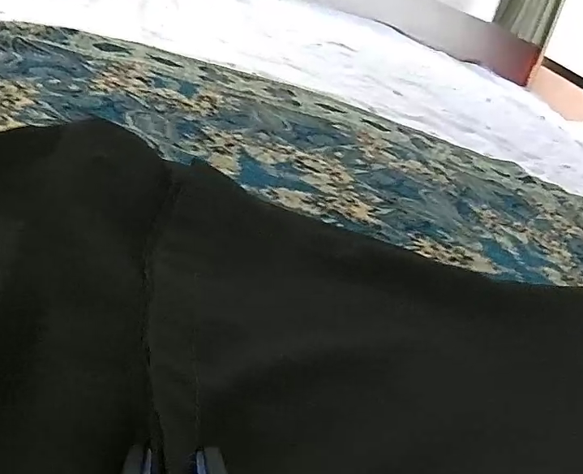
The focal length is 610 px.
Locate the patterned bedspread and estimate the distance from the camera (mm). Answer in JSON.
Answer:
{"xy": [343, 146], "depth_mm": 517}

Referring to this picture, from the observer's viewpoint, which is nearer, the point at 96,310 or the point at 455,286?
the point at 96,310

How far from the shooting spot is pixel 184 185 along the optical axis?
0.912 feet

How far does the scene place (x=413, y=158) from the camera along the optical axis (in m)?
0.577

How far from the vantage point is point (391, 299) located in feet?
0.915

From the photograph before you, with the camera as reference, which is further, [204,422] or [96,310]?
[96,310]

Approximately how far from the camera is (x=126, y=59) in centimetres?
51.7

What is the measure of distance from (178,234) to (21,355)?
3.89 inches

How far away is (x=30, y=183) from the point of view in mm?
240

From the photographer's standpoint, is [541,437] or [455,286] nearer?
[541,437]

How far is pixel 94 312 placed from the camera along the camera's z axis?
19.4 centimetres

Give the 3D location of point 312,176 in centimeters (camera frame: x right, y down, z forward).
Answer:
(1.5, -4.2, 42.3)

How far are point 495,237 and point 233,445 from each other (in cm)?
36.1

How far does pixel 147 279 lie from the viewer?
0.221 meters

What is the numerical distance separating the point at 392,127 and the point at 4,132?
471mm

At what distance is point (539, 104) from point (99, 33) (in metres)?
1.207

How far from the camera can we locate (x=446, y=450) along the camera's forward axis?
20.8 cm

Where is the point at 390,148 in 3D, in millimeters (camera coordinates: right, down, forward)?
(96, -85, 574)
